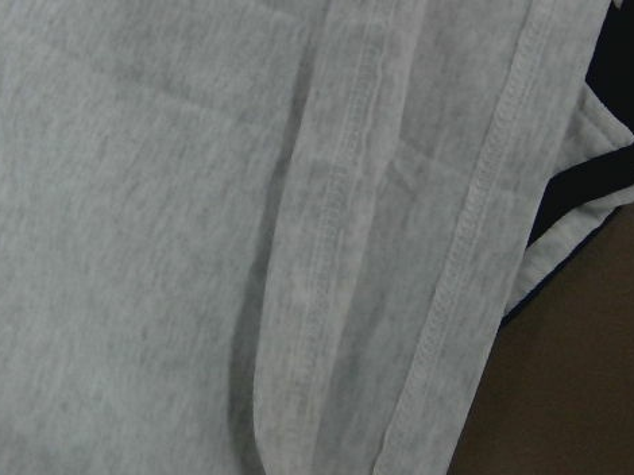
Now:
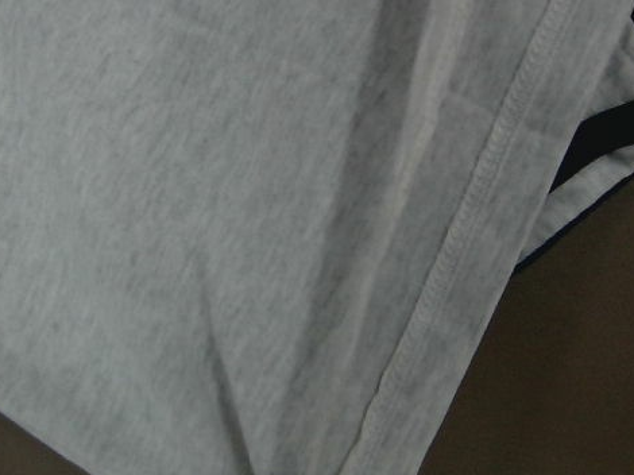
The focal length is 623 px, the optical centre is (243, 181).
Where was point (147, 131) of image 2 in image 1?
[144, 210]
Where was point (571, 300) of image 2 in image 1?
[555, 346]
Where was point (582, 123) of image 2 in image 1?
[550, 180]
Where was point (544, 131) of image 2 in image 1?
[516, 190]
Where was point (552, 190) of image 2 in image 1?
[529, 246]
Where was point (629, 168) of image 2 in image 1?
[597, 220]
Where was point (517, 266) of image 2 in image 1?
[503, 319]
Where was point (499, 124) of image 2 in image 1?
[475, 186]
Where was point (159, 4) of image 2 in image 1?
[150, 90]
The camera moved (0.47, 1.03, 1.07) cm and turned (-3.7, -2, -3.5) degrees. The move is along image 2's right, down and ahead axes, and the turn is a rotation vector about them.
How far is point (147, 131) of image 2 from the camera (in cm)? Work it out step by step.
In image 1: (144, 210)
Lens distortion: small
Without the rotation = (144, 210) rotated by (3.7, 2, 3.5) degrees = (166, 164)
Disparity in y = 164 - 131 = 33 px
Pixels from centre = 164 - 181 = -17 px
Depth = (focal length * move down - pixels from centre * move ahead) / disparity = (623 * 1.03 - (-17) * 1.07) / 33 = (641.69 - (-18.19)) / 33 = 659.88 / 33 = 20.0 cm
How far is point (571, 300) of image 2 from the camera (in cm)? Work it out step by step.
In image 1: (555, 346)
Lens distortion: small
Without the rotation = (555, 346) rotated by (3.7, 2, 3.5) degrees = (568, 325)
Disparity in y = 325 - 300 = 25 px
Pixels from centre = 325 - 181 = 144 px
Depth = (focal length * move down - pixels from centre * move ahead) / disparity = (623 * 1.03 - 144 * 1.07) / 25 = (641.69 - 154.08) / 25 = 487.61 / 25 = 19.5 cm
